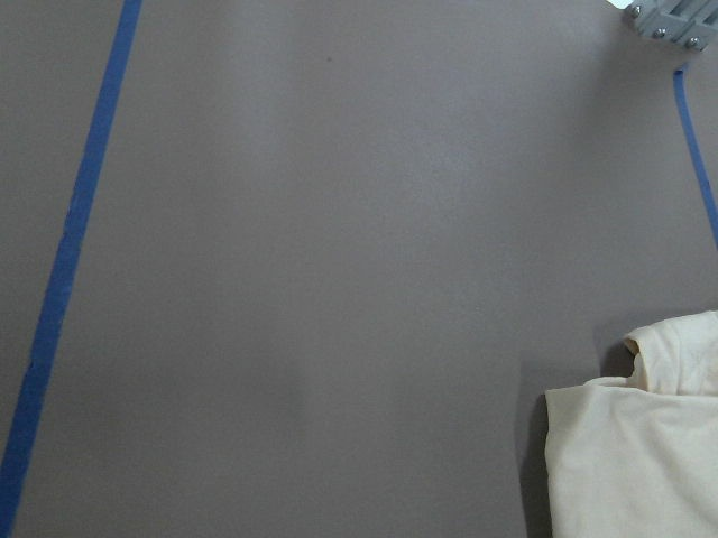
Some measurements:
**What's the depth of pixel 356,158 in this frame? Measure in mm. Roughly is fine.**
It's roughly 305 millimetres from the lens.

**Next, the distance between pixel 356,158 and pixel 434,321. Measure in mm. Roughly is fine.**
105 millimetres or so.

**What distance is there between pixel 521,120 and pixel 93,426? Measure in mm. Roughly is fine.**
306 millimetres or so.

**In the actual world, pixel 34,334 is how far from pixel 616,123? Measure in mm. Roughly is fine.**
About 381 millimetres.

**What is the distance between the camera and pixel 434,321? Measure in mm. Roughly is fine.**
I'd say 279 millimetres.

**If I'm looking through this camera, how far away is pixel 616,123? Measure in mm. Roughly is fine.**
373 millimetres, roughly.

